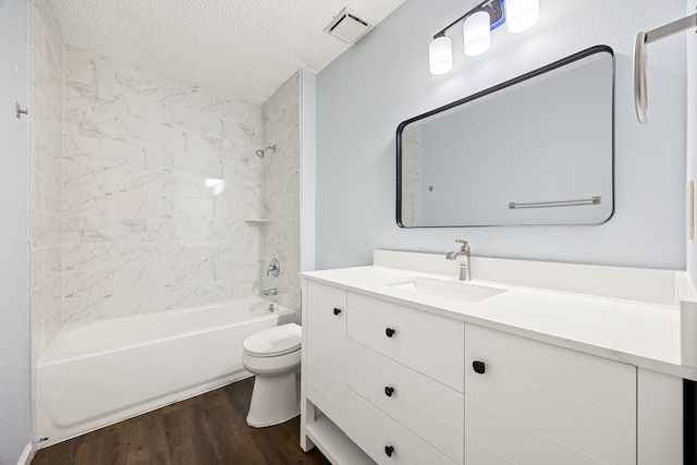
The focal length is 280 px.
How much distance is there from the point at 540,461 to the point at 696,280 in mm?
498

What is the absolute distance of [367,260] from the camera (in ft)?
6.22

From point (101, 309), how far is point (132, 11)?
212cm

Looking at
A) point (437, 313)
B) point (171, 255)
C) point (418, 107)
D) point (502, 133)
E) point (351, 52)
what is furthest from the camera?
point (171, 255)

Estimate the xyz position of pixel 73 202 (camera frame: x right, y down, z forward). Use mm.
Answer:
(-2066, -229, 2131)

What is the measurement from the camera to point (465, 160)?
1.39 metres

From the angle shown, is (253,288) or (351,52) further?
(253,288)

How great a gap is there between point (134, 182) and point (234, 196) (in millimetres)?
816

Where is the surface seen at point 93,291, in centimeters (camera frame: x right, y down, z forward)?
(-198, 46, 220)

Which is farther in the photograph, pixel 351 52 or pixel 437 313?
pixel 351 52

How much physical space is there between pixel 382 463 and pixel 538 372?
0.72 meters

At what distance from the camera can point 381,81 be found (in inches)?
71.4

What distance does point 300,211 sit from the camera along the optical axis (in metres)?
2.38

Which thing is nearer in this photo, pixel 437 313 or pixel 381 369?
pixel 437 313

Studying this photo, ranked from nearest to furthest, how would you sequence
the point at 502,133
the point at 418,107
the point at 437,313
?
the point at 437,313
the point at 502,133
the point at 418,107

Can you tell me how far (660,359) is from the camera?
0.47 m

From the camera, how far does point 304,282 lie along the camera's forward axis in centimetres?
146

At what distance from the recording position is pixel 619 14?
0.93 meters

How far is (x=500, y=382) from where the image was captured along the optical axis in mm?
692

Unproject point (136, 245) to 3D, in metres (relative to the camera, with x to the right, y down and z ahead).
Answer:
(-1.78, 0.11, 2.39)

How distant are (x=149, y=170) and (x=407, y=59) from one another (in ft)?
7.39

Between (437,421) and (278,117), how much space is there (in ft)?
8.84

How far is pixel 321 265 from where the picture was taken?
238 cm
